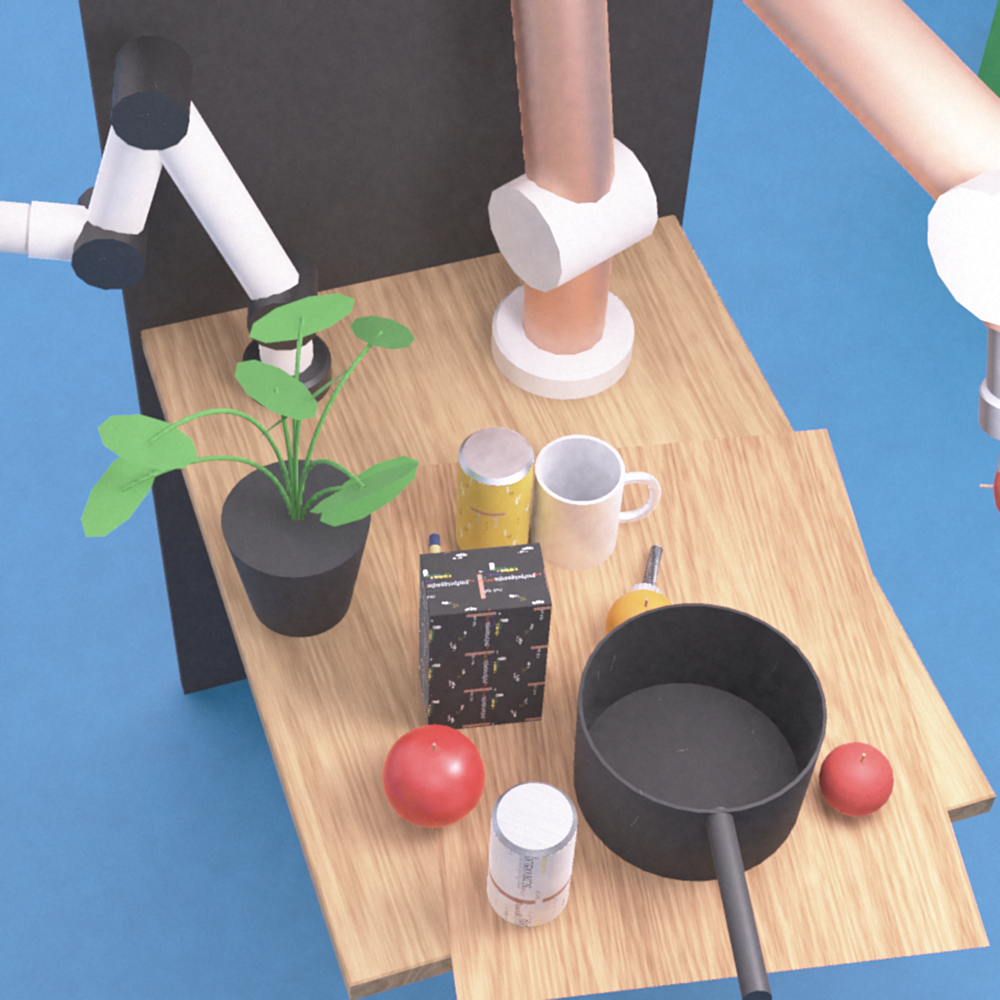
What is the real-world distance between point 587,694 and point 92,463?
1240 millimetres

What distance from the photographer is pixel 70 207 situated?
6.164ft

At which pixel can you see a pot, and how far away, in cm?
(699,746), 180.9 cm

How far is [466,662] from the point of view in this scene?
1738 millimetres

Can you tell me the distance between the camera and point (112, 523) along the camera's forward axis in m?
1.617

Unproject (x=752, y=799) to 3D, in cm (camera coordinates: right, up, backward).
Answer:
(21.1, -25.0, -177.8)

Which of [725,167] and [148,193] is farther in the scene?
[725,167]

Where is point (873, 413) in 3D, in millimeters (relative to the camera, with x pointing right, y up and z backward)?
(512, 119, -2917)

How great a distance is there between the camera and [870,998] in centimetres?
237.4

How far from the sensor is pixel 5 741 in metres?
2.544

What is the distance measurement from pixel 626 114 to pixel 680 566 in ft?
1.528

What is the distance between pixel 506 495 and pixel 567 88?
352 mm

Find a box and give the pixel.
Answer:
(483, 635)

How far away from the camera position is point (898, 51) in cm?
149.9

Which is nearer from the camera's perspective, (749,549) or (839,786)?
(839,786)

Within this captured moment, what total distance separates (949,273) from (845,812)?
0.482 metres

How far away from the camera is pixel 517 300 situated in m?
2.087

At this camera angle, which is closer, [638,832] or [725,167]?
[638,832]

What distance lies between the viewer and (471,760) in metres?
1.719
